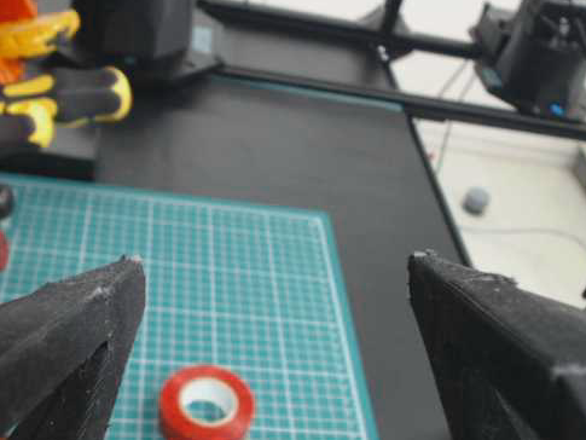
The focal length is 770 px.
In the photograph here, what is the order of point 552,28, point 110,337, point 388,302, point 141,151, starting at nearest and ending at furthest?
point 110,337, point 388,302, point 141,151, point 552,28

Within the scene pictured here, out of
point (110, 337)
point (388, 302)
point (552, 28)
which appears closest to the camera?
point (110, 337)

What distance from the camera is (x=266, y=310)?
0.58 m

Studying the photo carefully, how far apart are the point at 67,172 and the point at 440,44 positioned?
58.0cm

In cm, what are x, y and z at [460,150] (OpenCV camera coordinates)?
(55.2, -22.8, 253.4)

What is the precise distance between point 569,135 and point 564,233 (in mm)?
1424

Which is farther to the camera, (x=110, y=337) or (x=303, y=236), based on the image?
(x=303, y=236)

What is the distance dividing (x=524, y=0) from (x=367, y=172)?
34.6 cm

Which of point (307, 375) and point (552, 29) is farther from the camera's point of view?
point (552, 29)

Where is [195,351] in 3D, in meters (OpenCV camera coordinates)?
(-0.068, 0.091, 0.533)

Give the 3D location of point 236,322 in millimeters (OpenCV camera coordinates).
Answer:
(-42, 75, 565)

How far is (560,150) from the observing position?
258.2cm

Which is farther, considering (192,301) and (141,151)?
(141,151)

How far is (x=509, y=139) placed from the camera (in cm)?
254.1

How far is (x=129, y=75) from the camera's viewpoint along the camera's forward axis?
76.0cm

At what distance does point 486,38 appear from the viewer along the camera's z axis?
3.347 feet

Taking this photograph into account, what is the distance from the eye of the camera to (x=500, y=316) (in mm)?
118

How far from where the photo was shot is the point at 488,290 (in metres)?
0.13

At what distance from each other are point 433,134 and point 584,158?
1.969 ft

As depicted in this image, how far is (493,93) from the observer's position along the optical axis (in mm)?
958

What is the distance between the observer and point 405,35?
1.01m

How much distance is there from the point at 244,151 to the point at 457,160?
1832 mm

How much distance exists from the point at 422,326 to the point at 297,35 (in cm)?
85.7
